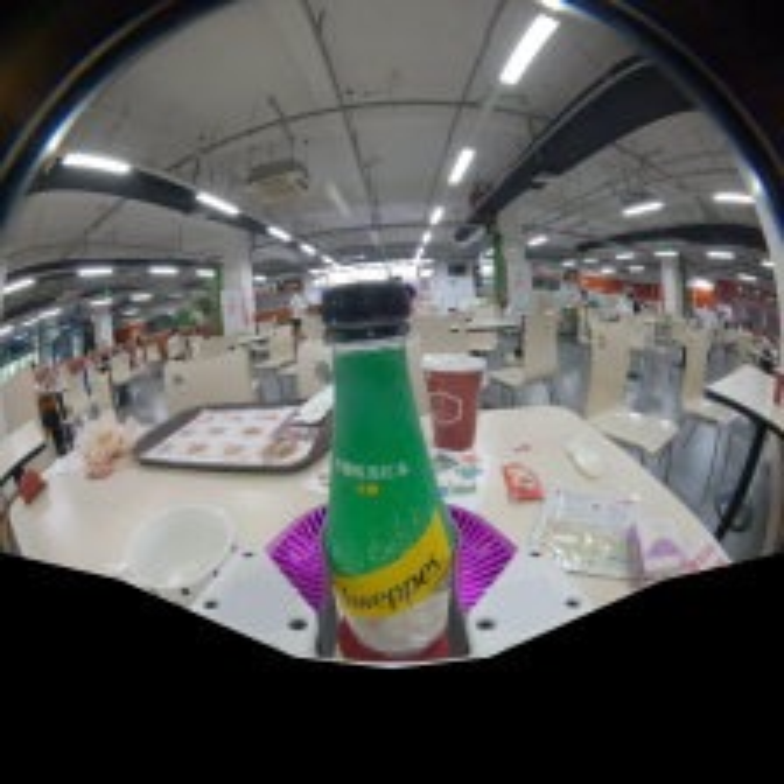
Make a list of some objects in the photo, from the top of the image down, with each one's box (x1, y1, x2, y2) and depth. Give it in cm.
beige chair: [490, 315, 560, 406]; 175.9 cm
beige chair: [410, 315, 469, 354]; 173.5 cm
beige chair: [584, 322, 679, 466]; 111.2 cm
beige chair: [252, 326, 298, 374]; 328.1 cm
beige chair: [406, 332, 430, 416]; 84.5 cm
beige chair: [200, 336, 238, 360]; 187.5 cm
beige chair: [276, 340, 332, 399]; 79.0 cm
beige chair: [164, 350, 256, 416]; 80.4 cm
red paper cup: [424, 354, 486, 452]; 39.5 cm
red sauce packet: [500, 462, 546, 500]; 32.5 cm
clear plastic packet: [532, 486, 640, 581]; 23.2 cm

